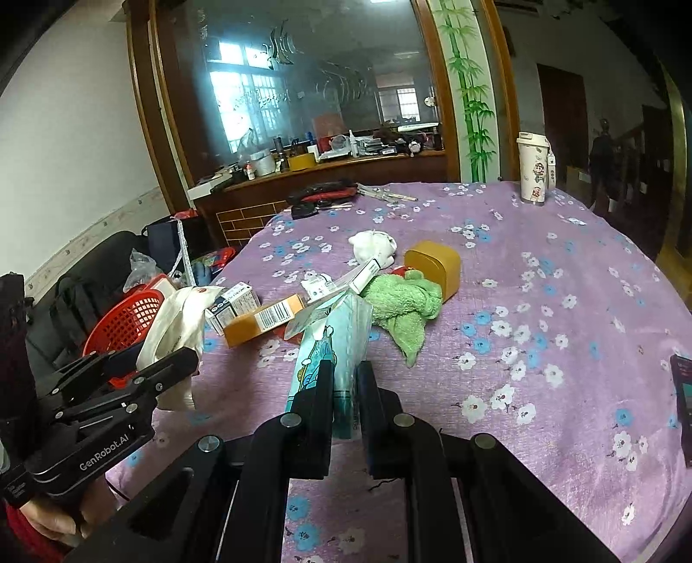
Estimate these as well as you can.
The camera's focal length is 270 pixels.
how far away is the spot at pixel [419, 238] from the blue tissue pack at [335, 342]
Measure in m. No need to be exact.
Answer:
0.38 metres.
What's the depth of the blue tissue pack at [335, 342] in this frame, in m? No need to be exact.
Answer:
0.12 metres.
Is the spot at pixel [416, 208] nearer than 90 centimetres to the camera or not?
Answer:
Yes.
